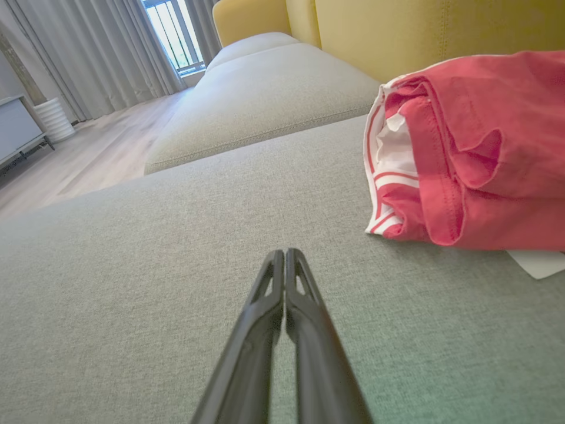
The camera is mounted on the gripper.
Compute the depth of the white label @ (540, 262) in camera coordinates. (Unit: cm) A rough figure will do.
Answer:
16 cm
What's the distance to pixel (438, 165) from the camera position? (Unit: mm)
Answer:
174 mm
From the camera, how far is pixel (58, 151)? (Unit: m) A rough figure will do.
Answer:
2.55 m
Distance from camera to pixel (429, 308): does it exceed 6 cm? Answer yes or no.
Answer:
Yes
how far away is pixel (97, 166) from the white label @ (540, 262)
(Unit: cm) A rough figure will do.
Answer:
220 cm
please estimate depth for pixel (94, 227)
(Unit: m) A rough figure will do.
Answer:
0.30 m
